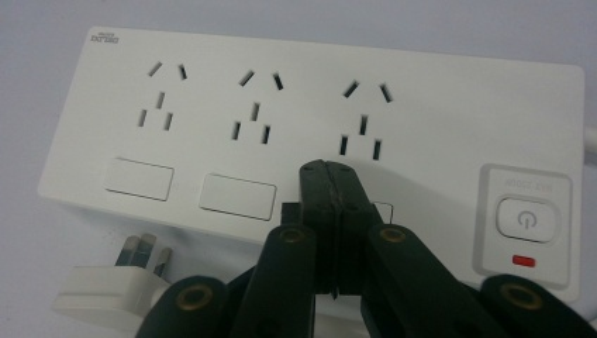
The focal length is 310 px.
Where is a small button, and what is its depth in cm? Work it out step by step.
Location: (527, 218)
Edges: (523, 238), (529, 201)
Apparent size = sqrt((529 - 523)^2 + (238 - 201)^2) = 37 px
Actual size ≈ 1.2 cm
Distance = focal length * actual size / apparent size = 310 * 1.2 / 37 = 10.1 cm
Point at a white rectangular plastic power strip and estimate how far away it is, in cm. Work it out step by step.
Location: (202, 113)
Edges: (68, 99), (581, 184)
Apparent size = sqrt((581 - 68)^2 + (184 - 99)^2) = 520 px
Actual size ≈ 21.0 cm
Distance = focal length * actual size / apparent size = 310 * 21.0 / 520 = 12.5 cm
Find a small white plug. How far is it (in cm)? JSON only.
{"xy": [109, 296], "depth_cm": 10.9}
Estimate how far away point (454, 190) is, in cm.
10.9
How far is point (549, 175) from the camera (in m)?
0.105
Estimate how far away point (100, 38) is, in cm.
14.6
